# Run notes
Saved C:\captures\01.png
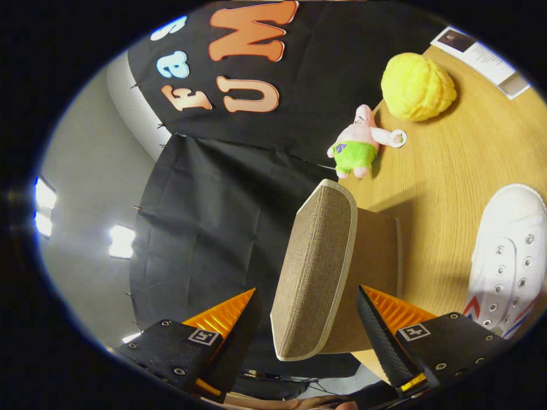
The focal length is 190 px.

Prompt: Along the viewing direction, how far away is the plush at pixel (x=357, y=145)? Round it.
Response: 40 cm

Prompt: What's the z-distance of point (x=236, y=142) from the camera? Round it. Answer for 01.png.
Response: 124 cm

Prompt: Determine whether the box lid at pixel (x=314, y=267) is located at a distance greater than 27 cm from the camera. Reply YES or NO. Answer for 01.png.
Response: NO

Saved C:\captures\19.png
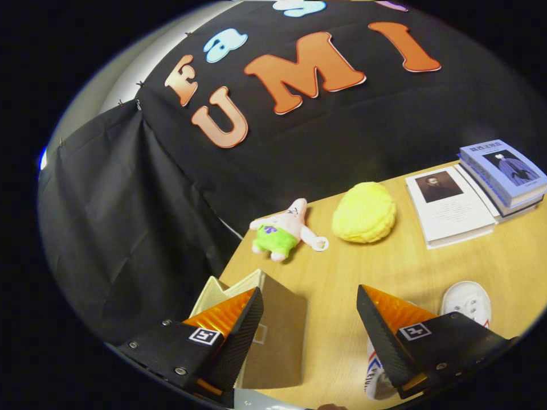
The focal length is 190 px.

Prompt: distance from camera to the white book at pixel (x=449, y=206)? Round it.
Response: 27 cm

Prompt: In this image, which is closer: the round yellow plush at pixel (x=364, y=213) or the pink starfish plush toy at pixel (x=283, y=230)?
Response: the round yellow plush

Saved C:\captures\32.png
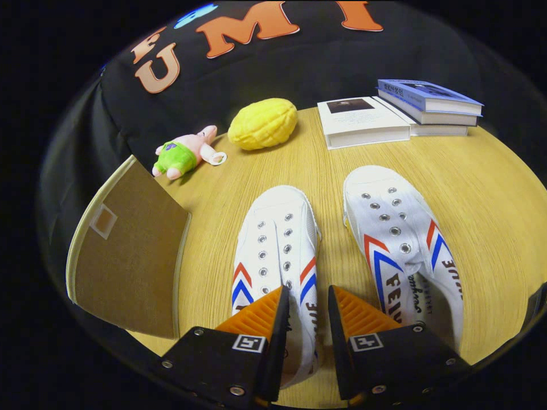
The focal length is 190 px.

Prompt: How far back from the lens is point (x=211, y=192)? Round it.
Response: 37 cm

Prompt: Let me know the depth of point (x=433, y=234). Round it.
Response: 10 cm

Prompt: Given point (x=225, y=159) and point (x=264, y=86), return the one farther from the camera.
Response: point (x=264, y=86)

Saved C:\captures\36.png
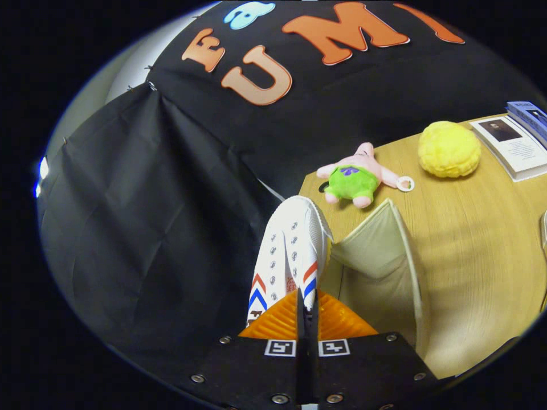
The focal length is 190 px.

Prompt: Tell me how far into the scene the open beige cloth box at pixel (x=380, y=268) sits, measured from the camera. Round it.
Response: 25 cm

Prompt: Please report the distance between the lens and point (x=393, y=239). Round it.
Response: 22 cm

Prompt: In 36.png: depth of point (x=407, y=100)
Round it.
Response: 43 cm

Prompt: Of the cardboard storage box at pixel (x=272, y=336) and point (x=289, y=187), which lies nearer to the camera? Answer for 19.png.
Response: the cardboard storage box at pixel (x=272, y=336)

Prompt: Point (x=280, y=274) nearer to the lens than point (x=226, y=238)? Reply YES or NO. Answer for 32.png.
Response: YES

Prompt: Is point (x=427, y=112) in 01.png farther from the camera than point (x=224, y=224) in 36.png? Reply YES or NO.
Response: NO

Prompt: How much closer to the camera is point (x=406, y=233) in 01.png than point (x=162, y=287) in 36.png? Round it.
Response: 37 cm

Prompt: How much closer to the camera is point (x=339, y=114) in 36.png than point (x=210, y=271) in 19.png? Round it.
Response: 42 cm

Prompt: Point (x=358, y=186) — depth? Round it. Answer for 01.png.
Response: 54 cm

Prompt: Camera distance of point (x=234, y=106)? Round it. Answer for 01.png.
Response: 86 cm

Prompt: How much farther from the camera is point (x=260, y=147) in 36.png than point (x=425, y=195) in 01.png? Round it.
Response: 71 cm

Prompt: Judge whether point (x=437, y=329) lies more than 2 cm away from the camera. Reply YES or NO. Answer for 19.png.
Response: YES

